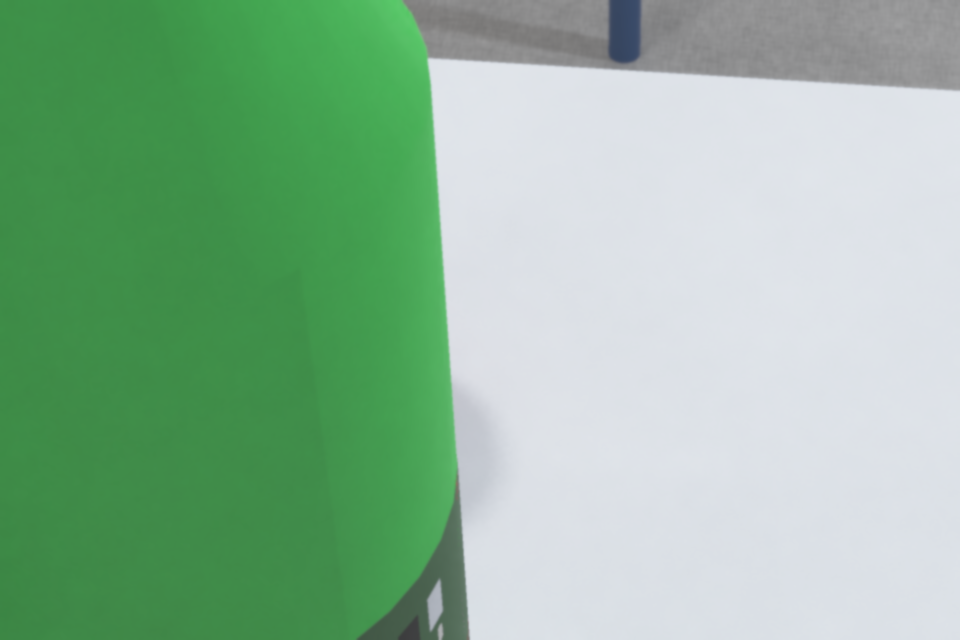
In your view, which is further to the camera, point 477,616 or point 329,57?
point 477,616

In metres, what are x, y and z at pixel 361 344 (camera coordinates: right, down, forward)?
(-0.015, 0.003, 0.289)

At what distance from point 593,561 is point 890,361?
0.101 m

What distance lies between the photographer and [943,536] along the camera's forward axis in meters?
0.532

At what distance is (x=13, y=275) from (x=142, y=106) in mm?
26

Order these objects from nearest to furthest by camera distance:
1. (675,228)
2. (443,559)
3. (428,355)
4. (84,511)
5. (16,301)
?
1. (16,301)
2. (84,511)
3. (428,355)
4. (443,559)
5. (675,228)

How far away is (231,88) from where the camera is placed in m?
0.262

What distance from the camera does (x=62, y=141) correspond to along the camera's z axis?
0.257 m

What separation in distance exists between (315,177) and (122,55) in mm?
29

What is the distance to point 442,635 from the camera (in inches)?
13.91

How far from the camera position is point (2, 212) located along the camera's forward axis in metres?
0.260

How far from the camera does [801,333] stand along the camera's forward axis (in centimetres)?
58.0

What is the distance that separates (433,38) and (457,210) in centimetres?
134.0

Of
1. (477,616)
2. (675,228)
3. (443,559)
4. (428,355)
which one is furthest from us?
(675,228)

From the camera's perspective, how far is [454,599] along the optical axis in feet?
1.170

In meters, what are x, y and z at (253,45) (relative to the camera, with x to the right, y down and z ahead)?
(-0.027, -0.033, 0.263)

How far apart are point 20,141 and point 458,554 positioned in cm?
12.4

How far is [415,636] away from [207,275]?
9.6cm

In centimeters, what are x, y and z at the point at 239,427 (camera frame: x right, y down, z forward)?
(-3.1, 1.4, 28.3)

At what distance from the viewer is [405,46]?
0.291 metres

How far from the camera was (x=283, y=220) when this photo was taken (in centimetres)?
26.8

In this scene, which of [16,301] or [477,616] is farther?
[477,616]

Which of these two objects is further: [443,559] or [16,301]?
[443,559]
